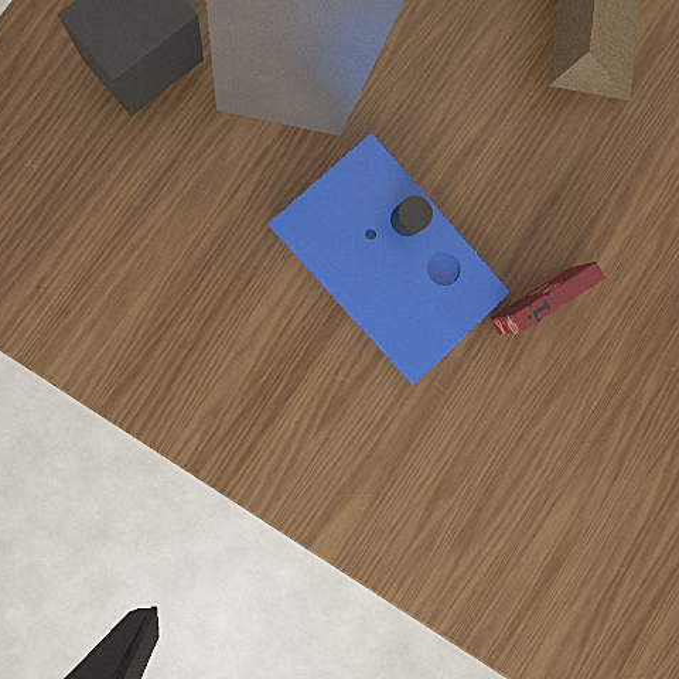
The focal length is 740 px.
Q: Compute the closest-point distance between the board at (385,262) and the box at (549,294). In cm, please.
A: 0.4 centimetres
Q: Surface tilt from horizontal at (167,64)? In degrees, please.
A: 90 deg
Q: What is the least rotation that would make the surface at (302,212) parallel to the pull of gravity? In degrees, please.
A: 90 deg
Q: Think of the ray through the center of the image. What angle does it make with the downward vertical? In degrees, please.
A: 8 deg
